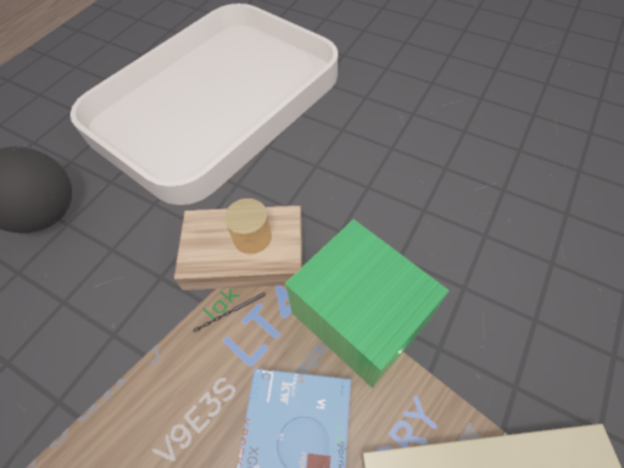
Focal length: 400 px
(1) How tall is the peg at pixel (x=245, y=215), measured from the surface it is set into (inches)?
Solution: 1.1 in
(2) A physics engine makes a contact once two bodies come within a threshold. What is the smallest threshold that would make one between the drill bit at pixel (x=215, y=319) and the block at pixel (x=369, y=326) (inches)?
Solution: 0.9 in
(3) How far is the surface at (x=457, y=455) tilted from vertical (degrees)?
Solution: 90 degrees
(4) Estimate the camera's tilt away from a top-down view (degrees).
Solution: 31 degrees
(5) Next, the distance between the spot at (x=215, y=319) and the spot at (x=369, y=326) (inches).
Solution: 4.6 in
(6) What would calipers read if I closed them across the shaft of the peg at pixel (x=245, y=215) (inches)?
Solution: 1.1 in
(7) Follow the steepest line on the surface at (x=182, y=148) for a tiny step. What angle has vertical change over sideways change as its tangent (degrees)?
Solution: 0 degrees
